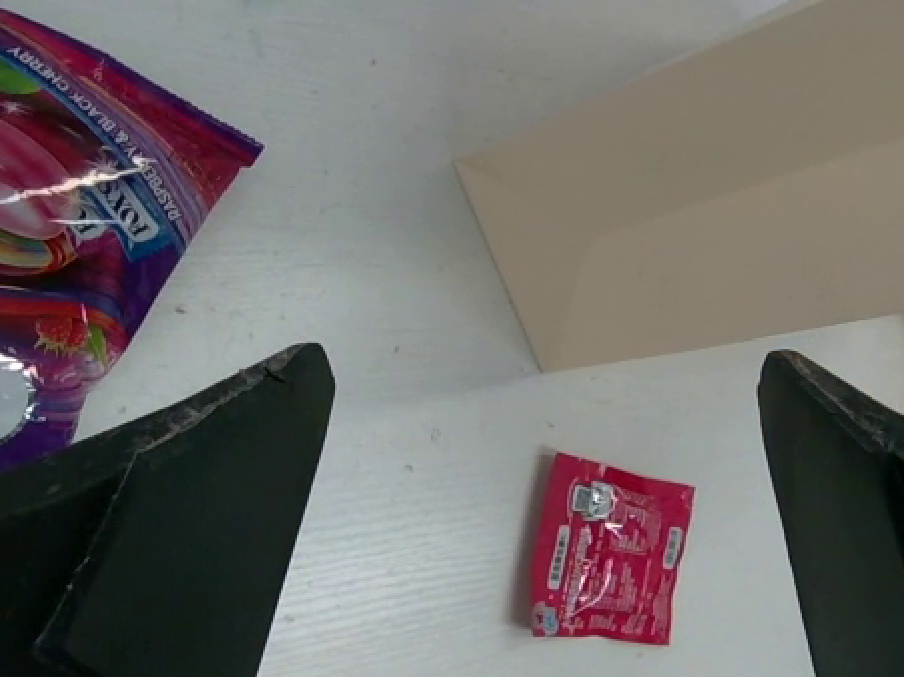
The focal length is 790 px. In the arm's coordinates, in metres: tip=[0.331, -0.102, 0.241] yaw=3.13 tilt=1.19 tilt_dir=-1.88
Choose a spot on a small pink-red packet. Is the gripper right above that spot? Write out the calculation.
Small pink-red packet: pixel (610, 549)
Spot straight below the gripper: (239, 404)
Gap right in the image ~ 0.193 m
Gap up in the image ~ -0.071 m
Image right, in the arm's axes = (cos(yaw), sin(yaw)) = (cos(3.13), sin(3.13)) = (-1.000, 0.012)
Image up, in the arm's axes = (-sin(yaw), cos(yaw)) = (-0.012, -1.000)
Move = gap right * image right + gap up * image up = 0.193 * (-1.000, 0.012) + (-0.071) * (-0.012, -1.000) = (-0.192, 0.073) m
Goal = tip + move = (0.331, -0.102) + (-0.192, 0.073) = (0.139, -0.029) m
Distance to move = sqrt((-0.192)**2 + 0.073**2) = 0.205 m
Lined up (within 0.02 m)? 0.205 >= 0.02, so no
